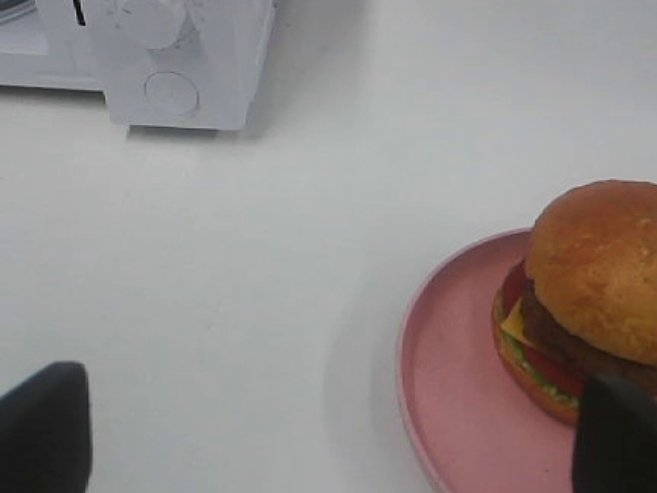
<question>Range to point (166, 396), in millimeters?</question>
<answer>Approximately 394 millimeters.</answer>
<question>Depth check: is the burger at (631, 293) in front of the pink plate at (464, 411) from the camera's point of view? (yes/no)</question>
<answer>yes</answer>
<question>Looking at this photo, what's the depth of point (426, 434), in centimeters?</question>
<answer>Approximately 37.0 centimeters.</answer>
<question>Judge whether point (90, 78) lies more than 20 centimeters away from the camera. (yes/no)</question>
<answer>yes</answer>
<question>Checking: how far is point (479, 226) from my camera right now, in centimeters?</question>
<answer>47.4 centimeters, roughly.</answer>
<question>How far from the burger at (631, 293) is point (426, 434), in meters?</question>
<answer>Straight line: 0.117 meters.</answer>
